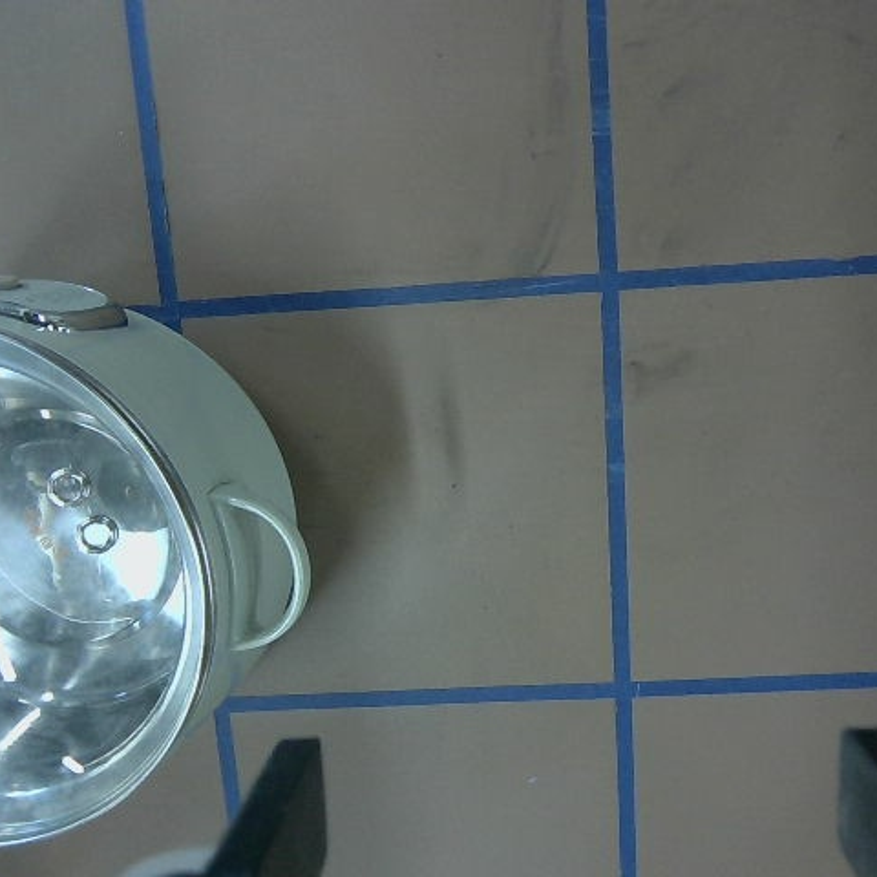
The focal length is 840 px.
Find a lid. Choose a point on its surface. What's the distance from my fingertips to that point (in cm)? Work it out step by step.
Where the fingertips would meet: pixel (576, 750), depth ≈ 16.0 cm
Lid: pixel (63, 565), depth ≈ 44.1 cm
Ahead = object depth − fingertip depth = 44.1 − 16.0 = 28.1 cm
Right of the fingertips ≈ -24.9 cm
Down from the fingertips ≈ 0.9 cm
Straight-line distance = √(ahead² + right² + down²) = √(28.1² + (-24.9)² + 0.9²) = 37.6 cm
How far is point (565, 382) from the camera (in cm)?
47.3
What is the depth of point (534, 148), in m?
0.451
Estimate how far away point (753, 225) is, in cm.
45.3
